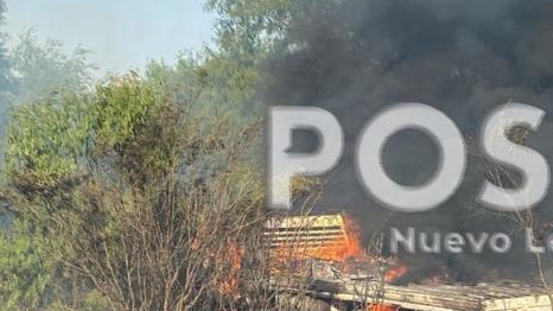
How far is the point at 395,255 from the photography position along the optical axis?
13.5m

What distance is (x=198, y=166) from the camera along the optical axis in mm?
9334

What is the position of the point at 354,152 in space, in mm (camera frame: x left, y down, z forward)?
(-1098, -43, 14871)

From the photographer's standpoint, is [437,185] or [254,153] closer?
[254,153]

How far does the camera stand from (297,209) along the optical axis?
1048 cm

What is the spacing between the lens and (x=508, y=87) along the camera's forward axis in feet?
50.5

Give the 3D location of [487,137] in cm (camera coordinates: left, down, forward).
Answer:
(-285, -26, 1412)

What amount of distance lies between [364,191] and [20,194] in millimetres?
6012

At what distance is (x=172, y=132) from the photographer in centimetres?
909

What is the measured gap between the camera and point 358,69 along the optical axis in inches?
647

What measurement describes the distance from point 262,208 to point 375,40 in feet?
24.9

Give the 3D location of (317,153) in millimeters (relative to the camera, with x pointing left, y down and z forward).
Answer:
(-565, -24, 14508)

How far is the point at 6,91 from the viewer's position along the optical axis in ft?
119

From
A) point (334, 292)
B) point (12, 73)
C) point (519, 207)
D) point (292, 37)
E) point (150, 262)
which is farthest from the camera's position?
point (12, 73)

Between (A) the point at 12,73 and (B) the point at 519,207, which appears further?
(A) the point at 12,73

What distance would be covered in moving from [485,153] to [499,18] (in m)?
2.93

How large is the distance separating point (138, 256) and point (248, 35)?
17.8m

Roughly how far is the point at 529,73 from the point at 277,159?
5.76m

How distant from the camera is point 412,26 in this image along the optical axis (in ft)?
53.9

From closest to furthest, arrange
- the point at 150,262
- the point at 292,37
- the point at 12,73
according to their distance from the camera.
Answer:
1. the point at 150,262
2. the point at 292,37
3. the point at 12,73

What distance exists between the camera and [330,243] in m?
13.1

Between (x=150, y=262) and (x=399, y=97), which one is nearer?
(x=150, y=262)

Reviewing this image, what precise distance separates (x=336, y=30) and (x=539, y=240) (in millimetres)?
5620
